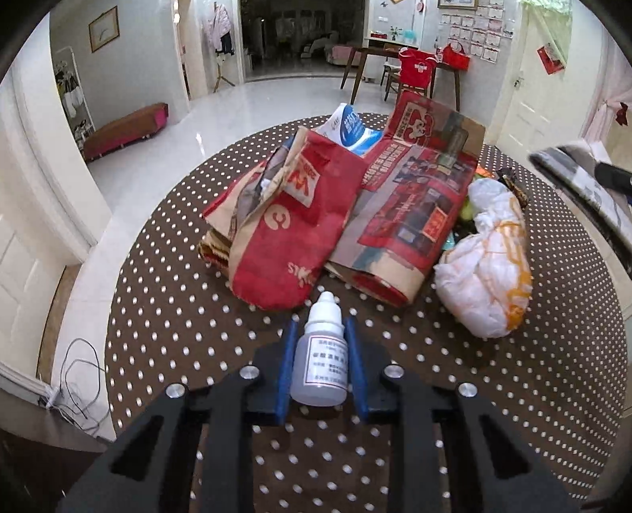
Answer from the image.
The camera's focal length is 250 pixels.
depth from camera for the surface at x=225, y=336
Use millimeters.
~130 millimeters
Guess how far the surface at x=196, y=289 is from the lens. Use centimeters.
~14.8 centimeters
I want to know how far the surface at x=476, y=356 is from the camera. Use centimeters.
~11.5 centimeters
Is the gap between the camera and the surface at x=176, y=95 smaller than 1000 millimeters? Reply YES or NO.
NO
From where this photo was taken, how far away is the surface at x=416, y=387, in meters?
~0.063 meters
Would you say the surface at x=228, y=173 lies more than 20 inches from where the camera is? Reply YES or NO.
NO
